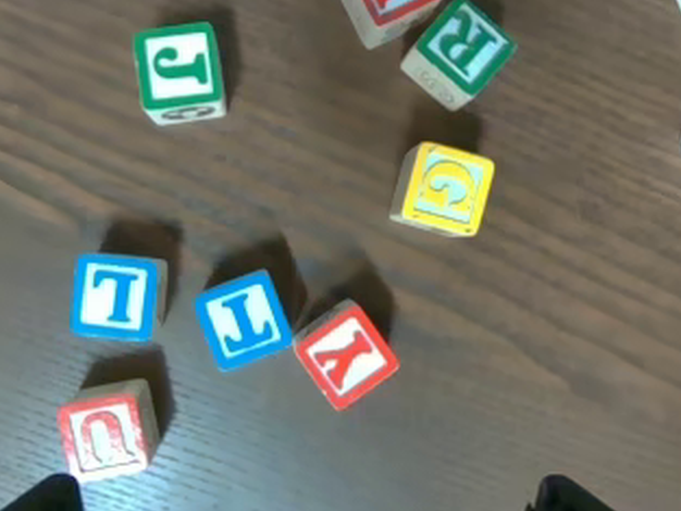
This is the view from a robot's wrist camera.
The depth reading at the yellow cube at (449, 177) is 0.267 m.
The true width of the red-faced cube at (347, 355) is 0.030 m.
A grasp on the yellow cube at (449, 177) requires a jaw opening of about 0.034 m.
